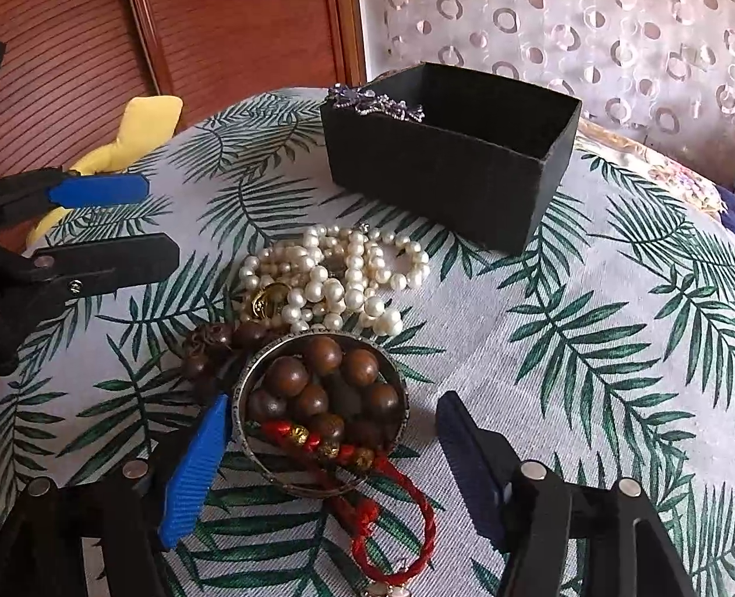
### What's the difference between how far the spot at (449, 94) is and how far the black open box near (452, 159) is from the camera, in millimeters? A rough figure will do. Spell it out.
Eighty-eight millimetres.

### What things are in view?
There are white pearl-like beads, brown beads, a round metal bangle, a red braided cord, a black box with purple beads on its edge, a yellow object and gripper jaws.

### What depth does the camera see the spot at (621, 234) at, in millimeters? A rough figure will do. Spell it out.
One hundred eighty-two millimetres.

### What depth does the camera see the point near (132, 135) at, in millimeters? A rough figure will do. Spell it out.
Four hundred sixty-two millimetres.

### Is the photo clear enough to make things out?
Yes, the main items are clear enough to make out, though the image is a little soft and grainy.

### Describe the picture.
Black and blue gripper jaws reach over a leaf-patterned cloth holding a pile of beaded jewelry and an open black box.

